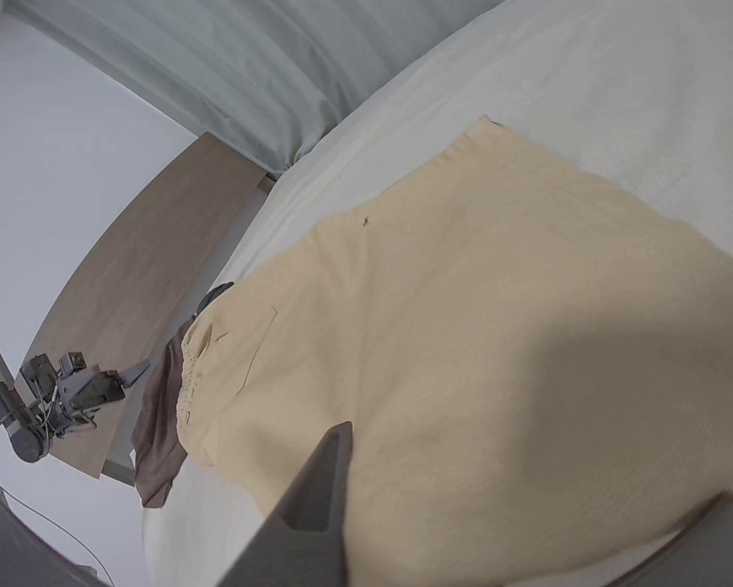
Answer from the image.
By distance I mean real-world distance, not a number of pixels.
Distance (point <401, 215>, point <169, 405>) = 19.8 in.
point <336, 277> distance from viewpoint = 8.2 in.
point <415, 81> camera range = 20.1 in.
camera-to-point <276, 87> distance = 36.2 in.
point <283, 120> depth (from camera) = 41.3 in.
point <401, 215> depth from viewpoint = 7.4 in.
